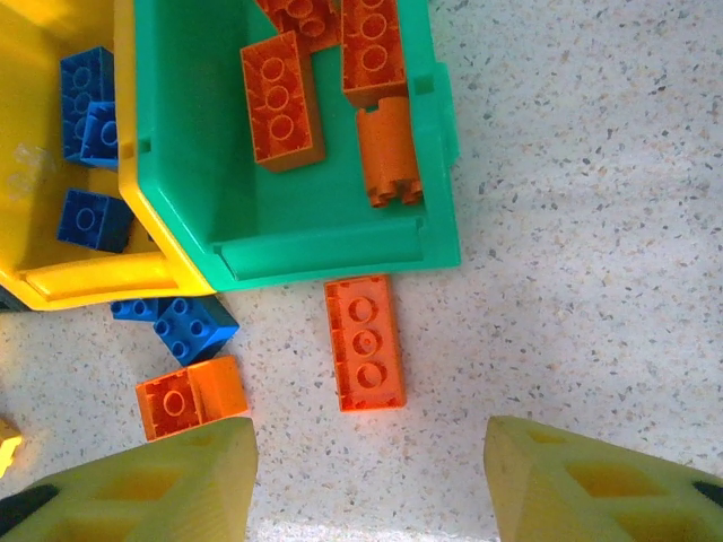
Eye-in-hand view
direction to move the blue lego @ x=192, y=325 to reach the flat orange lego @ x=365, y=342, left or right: right
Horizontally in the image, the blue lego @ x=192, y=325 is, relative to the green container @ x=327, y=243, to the left.
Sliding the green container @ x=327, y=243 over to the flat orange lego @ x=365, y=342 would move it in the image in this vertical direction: down.
